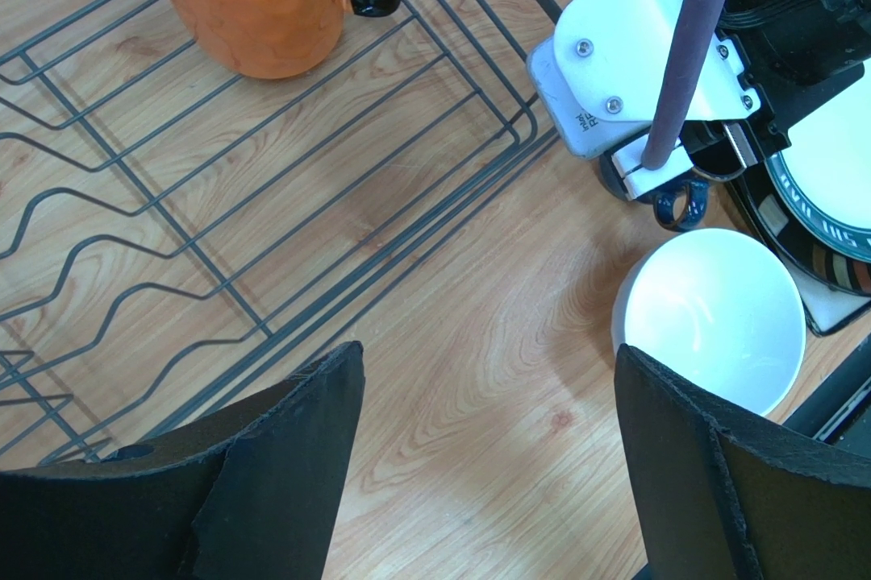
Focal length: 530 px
1. If this photo were printed mirror-reversed across a two-page spread, which page would the orange mug be on, right or left?
(a) left
(b) right
(b)
2. If the next step is backing off from the orange mug, which way, left or right in the camera image, should the gripper head?
(a) right
(b) left
(a)
3. After a pan to centre the small white bowl at pixel (708,307) that stops halfway, on which side of centre does the small white bowl at pixel (708,307) remain, right or left?
(a) right
(b) left
(a)
4. Which direction, left or right, would you tug the small white bowl at pixel (708,307) to get it nearer the middle of the image?
(a) left
(b) right
(a)
